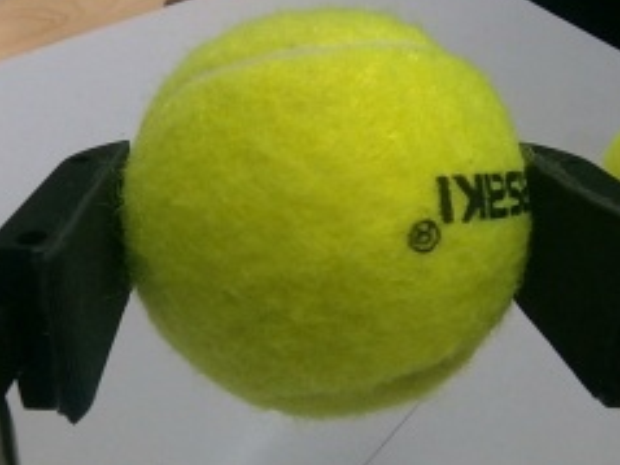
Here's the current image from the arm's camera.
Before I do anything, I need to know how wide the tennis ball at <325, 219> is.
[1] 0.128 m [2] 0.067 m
2
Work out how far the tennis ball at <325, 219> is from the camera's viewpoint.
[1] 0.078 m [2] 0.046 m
1
